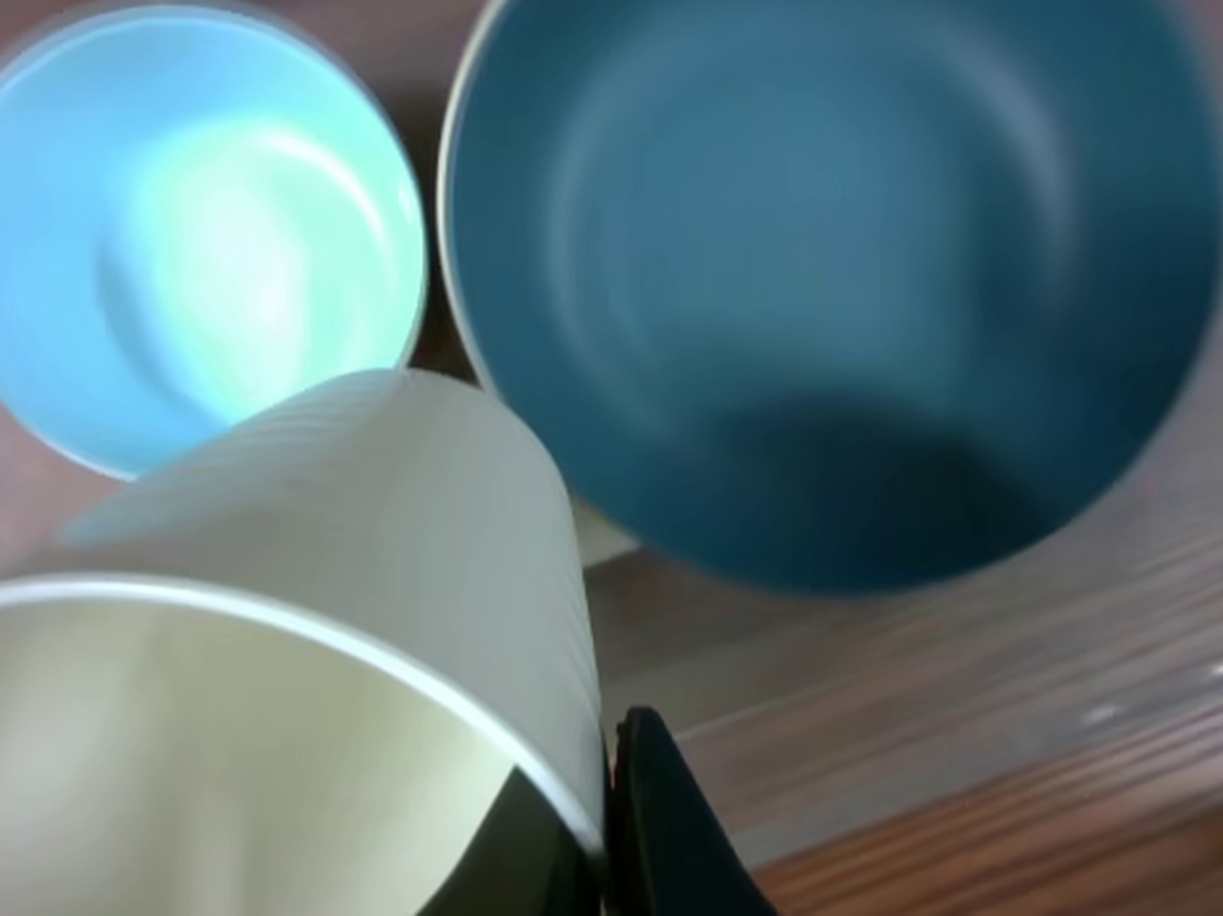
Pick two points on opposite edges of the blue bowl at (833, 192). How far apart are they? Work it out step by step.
Physical size ≈ 20.0 cm
Opposite edges: (450, 282), (1219, 282)
Size in pixels = 1219 - 450 = 769 px
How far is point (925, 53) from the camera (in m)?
0.25
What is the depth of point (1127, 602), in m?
0.31
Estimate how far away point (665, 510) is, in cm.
23.7
